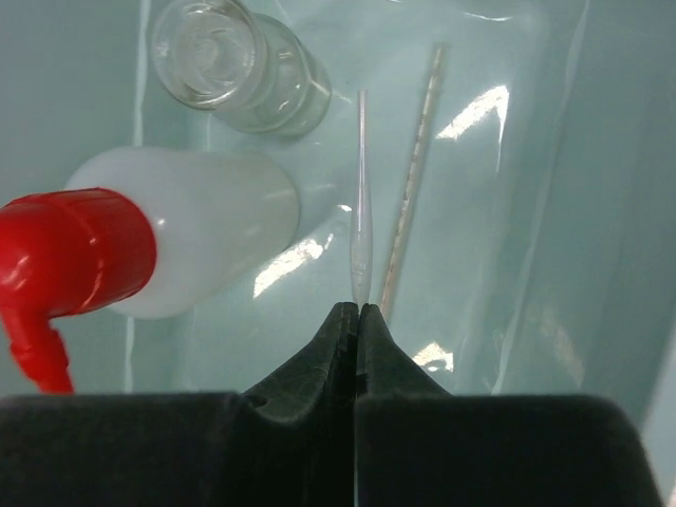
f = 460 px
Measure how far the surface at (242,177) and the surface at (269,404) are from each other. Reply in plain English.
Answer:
Just about 0.136 m.
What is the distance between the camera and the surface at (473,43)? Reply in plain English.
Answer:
Roughly 0.211 m.
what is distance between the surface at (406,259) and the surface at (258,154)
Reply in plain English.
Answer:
I'd say 0.094 m.
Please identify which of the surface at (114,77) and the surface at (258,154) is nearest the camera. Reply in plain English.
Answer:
The surface at (114,77) is closer to the camera.
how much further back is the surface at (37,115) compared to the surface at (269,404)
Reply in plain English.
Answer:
Roughly 0.090 m farther from the camera.
